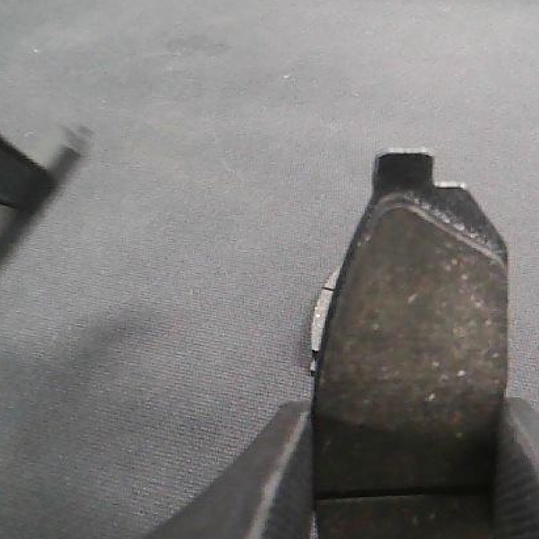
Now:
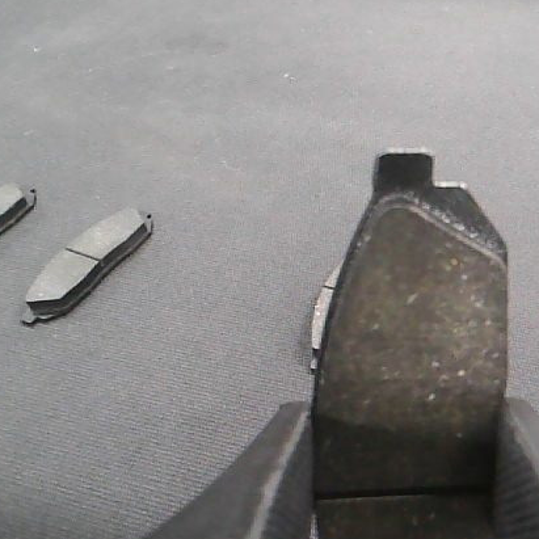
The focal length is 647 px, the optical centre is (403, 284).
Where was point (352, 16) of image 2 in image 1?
[352, 17]
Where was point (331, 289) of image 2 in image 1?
[330, 290]
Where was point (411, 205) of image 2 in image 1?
moved
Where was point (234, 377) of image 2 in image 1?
[233, 378]
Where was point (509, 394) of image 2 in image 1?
[509, 394]
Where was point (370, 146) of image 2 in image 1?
[370, 147]
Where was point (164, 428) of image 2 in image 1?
[163, 430]
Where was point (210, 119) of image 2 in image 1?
[210, 121]
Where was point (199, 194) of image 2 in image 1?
[199, 196]
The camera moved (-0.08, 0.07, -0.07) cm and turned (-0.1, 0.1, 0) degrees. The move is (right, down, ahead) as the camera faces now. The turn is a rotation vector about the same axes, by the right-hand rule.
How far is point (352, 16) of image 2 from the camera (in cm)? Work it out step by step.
Same point in image 1: (352, 17)
Lens distortion: small
Corrected for the turn = (352, 17) rotated by (0.1, -0.1, 0) degrees = (351, 16)
Shift in x = 351 - 352 = -1 px, too small to triangulate
Estimated depth ≈ 74.1 cm
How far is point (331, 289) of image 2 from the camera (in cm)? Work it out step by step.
Same point in image 1: (330, 290)
Lens distortion: small
Corrected for the turn = (330, 290) rotated by (0.1, -0.1, 0) degrees = (329, 289)
Shift in x = 329 - 331 = -2 px, too small to triangulate
Estimated depth ≈ 42.2 cm
